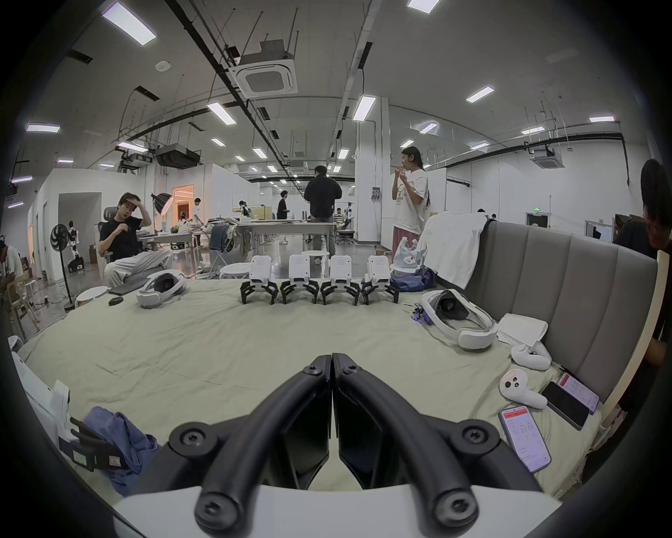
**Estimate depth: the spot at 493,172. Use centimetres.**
527.7 cm

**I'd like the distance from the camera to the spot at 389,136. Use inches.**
212.0 in

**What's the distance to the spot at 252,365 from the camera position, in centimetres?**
40.6 cm

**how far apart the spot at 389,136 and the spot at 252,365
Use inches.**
275.9 in

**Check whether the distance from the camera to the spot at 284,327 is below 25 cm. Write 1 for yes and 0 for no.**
0

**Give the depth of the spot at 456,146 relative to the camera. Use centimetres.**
612.5 cm

